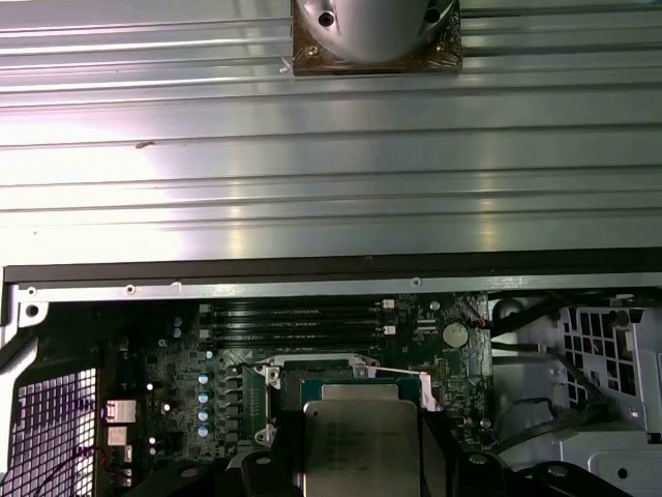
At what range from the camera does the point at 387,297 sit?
0.33 meters

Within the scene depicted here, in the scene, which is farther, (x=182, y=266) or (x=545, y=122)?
(x=545, y=122)

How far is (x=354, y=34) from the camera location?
1.174ft

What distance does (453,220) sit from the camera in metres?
0.37

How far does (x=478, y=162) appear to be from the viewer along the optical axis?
379mm

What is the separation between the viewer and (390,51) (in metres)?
0.37

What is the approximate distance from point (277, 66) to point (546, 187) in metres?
0.28

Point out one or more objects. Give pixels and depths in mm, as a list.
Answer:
- cpu [362,446]: 144 mm

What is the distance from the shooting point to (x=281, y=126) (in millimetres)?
389

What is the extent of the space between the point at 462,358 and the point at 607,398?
10.0 centimetres

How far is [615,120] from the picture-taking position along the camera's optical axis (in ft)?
1.23

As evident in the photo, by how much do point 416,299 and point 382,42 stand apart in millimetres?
228

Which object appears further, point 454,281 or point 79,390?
point 79,390

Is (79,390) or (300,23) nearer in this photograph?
(79,390)

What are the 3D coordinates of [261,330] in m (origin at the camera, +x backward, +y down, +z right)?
(-0.337, 0.063, -0.058)

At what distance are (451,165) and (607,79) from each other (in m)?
0.17

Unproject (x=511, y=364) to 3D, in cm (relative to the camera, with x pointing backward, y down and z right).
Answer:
(-34.5, 9.4, 15.3)

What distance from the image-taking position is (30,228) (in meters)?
0.39
